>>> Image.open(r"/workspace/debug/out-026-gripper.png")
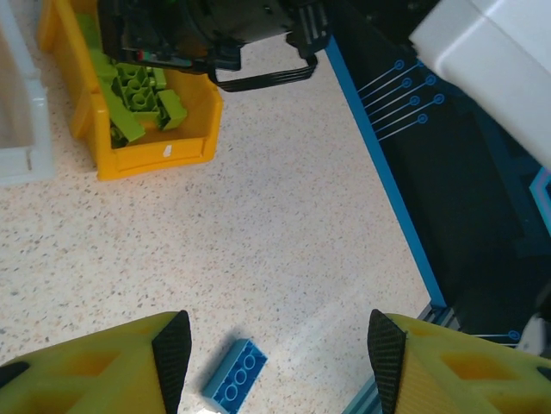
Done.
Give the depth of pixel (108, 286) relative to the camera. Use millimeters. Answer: 290 mm
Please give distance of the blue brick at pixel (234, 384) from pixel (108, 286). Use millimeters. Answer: 148 mm
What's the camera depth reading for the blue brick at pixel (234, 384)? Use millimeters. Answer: 317 mm
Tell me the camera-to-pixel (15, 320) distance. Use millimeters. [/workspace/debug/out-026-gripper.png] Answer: 244 mm
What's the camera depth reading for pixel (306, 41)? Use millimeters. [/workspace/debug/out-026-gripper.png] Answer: 181 mm
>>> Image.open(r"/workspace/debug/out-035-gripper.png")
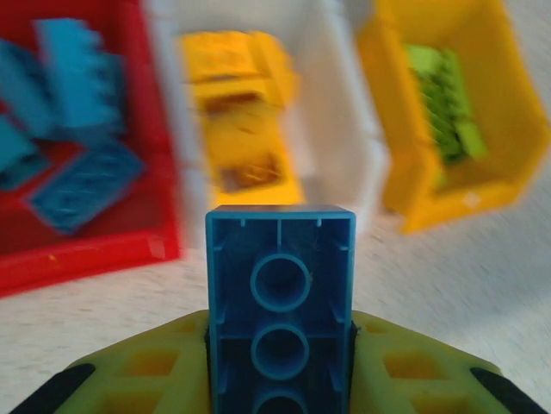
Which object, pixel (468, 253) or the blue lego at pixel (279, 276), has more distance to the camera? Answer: pixel (468, 253)
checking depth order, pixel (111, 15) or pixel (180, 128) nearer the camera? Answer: pixel (180, 128)
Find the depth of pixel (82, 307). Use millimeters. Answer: 217 mm
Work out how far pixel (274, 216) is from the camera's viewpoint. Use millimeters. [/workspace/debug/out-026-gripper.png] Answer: 436 mm
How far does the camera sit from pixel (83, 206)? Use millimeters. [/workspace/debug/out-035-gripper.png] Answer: 206 mm
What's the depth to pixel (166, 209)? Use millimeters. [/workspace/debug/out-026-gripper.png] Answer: 344 mm
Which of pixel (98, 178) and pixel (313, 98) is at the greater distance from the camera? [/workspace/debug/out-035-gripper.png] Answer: pixel (313, 98)
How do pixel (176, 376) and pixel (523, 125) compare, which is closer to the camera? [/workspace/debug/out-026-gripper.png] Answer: pixel (176, 376)
